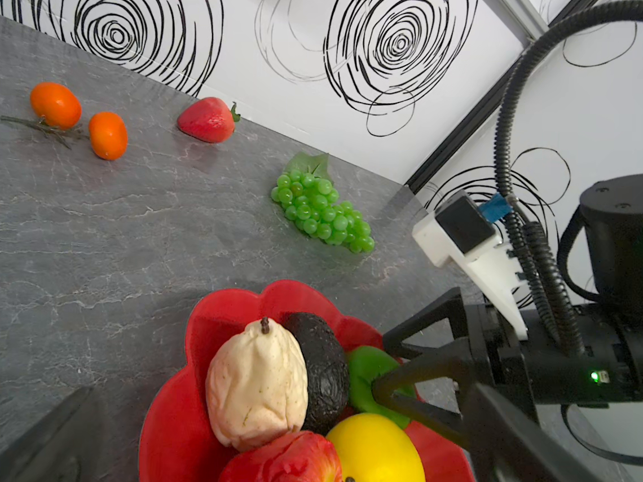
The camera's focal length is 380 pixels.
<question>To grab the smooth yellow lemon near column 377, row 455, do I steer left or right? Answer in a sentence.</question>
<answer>To bring the tool in line with the smooth yellow lemon near column 377, row 455, nudge it right.</answer>
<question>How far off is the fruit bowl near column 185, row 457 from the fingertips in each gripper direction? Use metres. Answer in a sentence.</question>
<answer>For the tool tip to get to the fruit bowl near column 185, row 457, move it 0.054 m left, 0.131 m down and 0.064 m forward.</answer>
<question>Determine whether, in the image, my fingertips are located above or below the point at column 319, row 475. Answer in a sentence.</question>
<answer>The fingertips appear above the point at column 319, row 475 in the image.</answer>
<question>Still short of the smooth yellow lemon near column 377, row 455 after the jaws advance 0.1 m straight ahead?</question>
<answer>No</answer>
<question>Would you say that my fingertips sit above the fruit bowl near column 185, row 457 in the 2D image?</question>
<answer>Yes.</answer>
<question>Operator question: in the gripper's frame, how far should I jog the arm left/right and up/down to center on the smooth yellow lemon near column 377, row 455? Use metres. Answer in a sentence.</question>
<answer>The sideways and vertical offset from the gripper's axis to the smooth yellow lemon near column 377, row 455 is 0.060 m right and 0.161 m down.</answer>
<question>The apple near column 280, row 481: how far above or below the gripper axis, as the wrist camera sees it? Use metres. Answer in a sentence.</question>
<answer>In the end effector frame, the vertical misalignment between the approach axis and the apple near column 280, row 481 is 0.119 m down.</answer>
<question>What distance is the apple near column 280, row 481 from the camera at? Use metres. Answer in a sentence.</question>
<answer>In camera coordinates, the apple near column 280, row 481 has a depth of 0.188 m.</answer>
